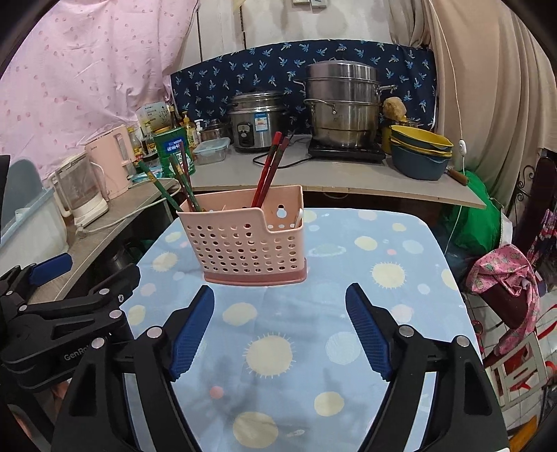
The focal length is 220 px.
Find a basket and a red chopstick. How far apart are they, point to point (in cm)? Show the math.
Basket: at (240, 243), depth: about 31.0 cm
Red chopstick: at (277, 137), depth: about 29.1 cm
Difference in the image plane: about 16.4 cm
Depth difference = 31.0 - 29.1 = 1.9 cm
Distance = sqrt(difference in the image plane^2 + depth difference^2) = sqrt(16.4^2 + 1.9^2) = 16.5 cm
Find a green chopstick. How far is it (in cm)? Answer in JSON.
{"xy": [142, 165], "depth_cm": 23.7}
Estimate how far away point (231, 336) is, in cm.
28.0
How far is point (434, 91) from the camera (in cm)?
63.9
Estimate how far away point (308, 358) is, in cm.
24.1
